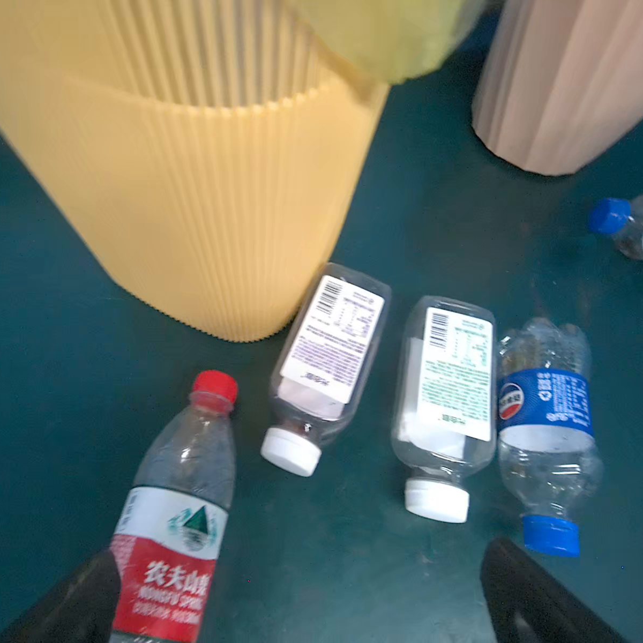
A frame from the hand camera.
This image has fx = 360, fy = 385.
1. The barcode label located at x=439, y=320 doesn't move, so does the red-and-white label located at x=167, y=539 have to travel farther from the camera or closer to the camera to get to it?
farther
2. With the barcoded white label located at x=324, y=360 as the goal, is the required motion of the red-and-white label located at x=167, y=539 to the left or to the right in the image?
right
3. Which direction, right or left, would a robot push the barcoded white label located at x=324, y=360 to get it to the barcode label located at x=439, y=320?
right
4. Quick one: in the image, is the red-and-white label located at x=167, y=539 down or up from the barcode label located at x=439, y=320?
down
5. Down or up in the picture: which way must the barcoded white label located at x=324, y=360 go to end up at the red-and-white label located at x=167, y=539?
down
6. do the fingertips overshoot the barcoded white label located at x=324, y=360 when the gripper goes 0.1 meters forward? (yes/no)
no
